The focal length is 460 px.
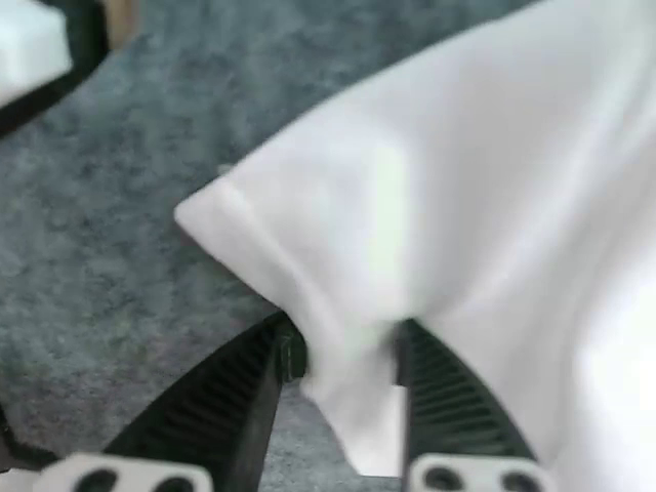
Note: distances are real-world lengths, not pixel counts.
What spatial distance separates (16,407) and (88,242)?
0.080m

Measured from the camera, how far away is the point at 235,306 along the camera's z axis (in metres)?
0.120

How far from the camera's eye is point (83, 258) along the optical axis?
0.381 feet

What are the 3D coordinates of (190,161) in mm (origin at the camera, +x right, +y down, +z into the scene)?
(-32, -18, 100)

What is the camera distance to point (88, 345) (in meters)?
0.133

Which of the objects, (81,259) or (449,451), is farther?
(81,259)

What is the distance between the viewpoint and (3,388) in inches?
5.78

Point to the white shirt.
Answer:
(461, 205)

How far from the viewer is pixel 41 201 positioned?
4.25 inches

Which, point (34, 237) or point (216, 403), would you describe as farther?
point (34, 237)

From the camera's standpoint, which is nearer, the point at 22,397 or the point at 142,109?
the point at 142,109

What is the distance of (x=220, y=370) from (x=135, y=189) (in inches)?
1.76

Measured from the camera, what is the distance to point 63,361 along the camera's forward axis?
0.138 meters

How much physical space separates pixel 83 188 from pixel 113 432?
0.306 feet

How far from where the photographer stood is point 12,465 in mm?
166

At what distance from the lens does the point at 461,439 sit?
84mm

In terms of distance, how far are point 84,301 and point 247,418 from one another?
0.064 m

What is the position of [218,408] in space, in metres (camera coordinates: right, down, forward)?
(-0.023, 0.032, 0.091)
